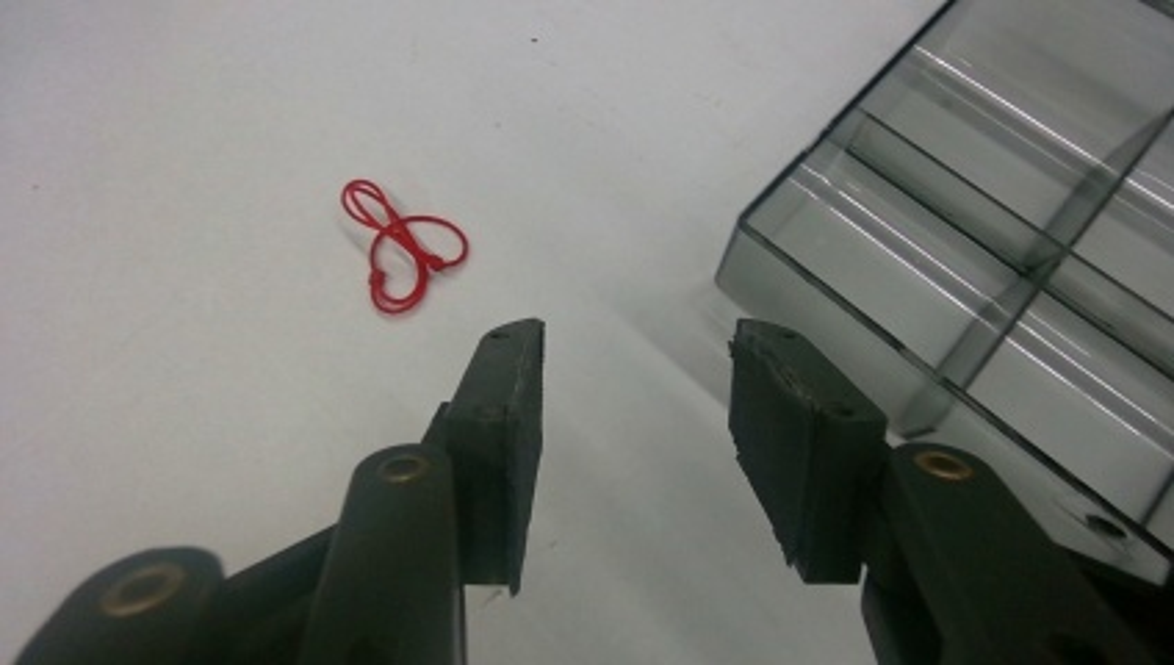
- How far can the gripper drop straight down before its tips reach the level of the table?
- I'd estimate 50 millimetres.
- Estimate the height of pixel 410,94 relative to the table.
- It's 0 millimetres up.
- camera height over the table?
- The camera is at 159 millimetres.
